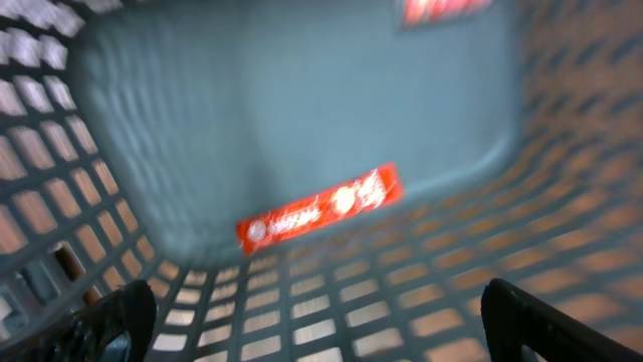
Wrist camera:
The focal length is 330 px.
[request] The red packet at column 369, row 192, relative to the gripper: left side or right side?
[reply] Right
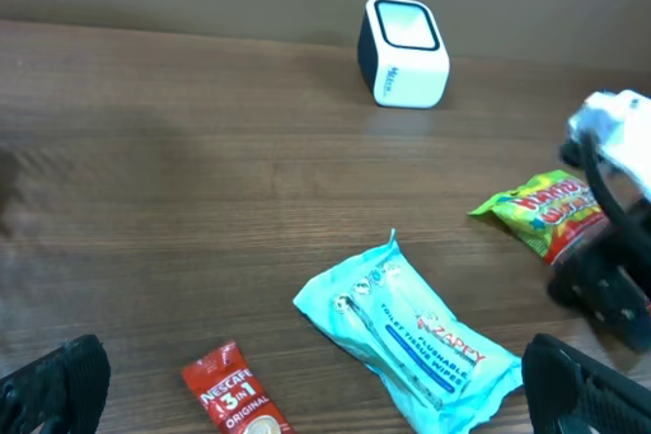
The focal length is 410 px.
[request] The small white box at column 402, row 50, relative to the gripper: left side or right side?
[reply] Right
